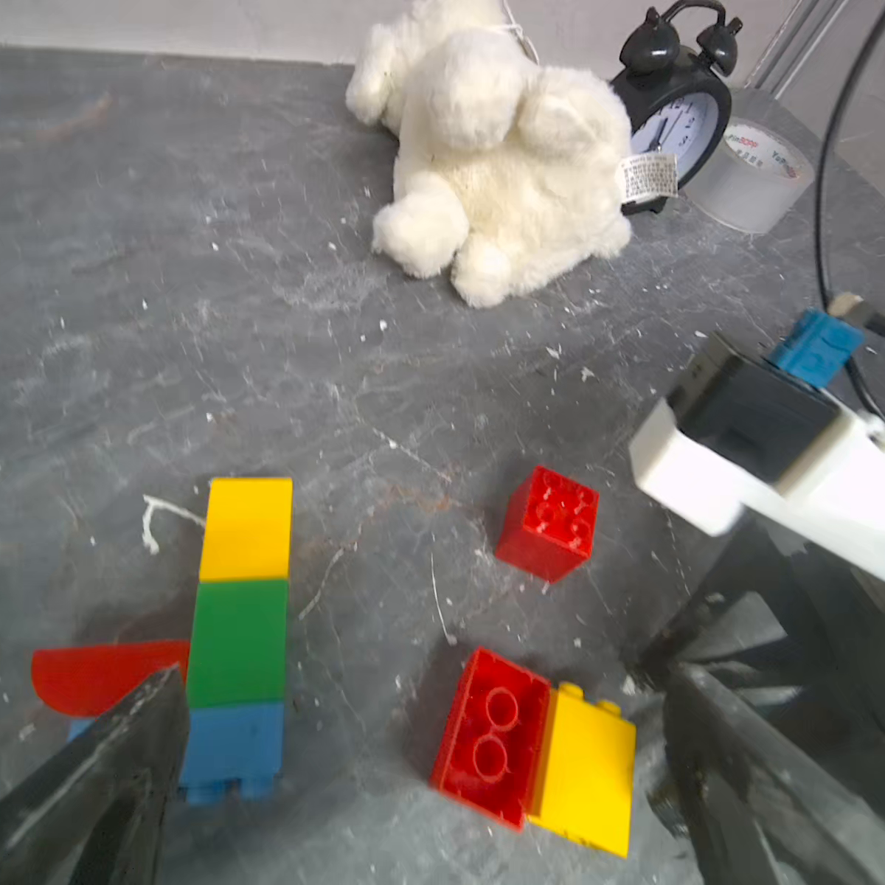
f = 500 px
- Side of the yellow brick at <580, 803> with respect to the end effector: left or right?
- right
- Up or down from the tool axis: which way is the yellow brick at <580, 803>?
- down
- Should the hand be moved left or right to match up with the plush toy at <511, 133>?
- right
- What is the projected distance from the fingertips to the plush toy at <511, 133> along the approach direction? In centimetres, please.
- approx. 24.4 centimetres
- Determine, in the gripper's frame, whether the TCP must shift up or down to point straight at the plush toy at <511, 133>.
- up
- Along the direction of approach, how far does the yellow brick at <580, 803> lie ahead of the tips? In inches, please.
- approx. 1.4 inches
